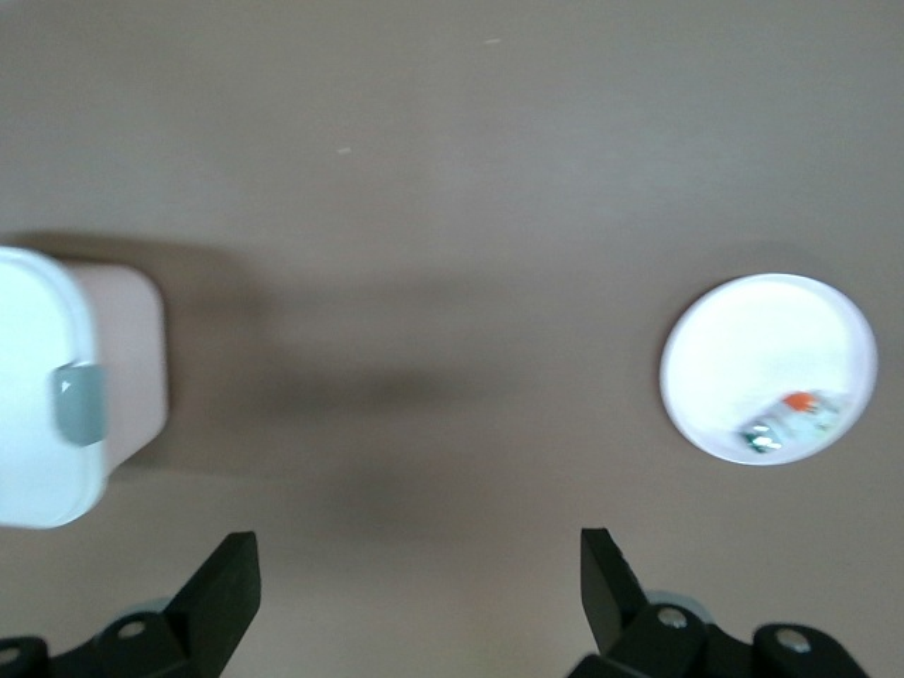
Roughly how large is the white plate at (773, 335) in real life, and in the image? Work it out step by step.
True size ≈ 19.1 cm
Opposite edges: (661, 369), (875, 369)
Size in the image = 875 − 661 = 214 px
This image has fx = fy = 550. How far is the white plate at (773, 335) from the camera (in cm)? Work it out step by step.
Depth = focal length × true size / size in the image = 550 × 19.1 / 214 = 49.1 cm
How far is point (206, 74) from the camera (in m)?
0.518
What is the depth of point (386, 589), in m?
0.621
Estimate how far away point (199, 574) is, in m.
0.126
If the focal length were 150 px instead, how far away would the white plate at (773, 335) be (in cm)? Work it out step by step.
Depth = focal length × true size / size in the image = 150 × 19.1 / 214 = 13.4 cm
